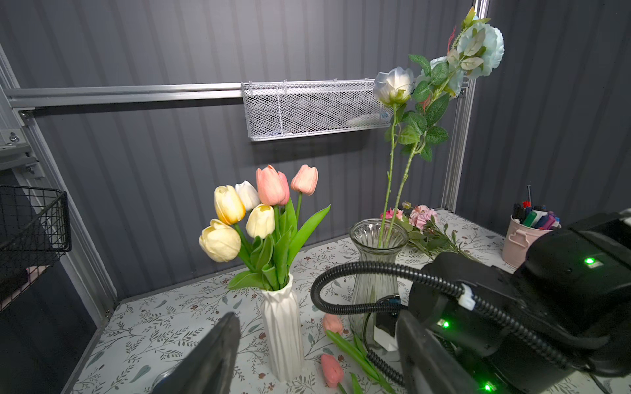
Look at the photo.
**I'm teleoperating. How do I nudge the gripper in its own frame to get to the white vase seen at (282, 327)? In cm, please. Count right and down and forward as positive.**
[-5.1, 23.3, 15.5]

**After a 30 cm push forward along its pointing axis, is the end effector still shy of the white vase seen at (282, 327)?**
no

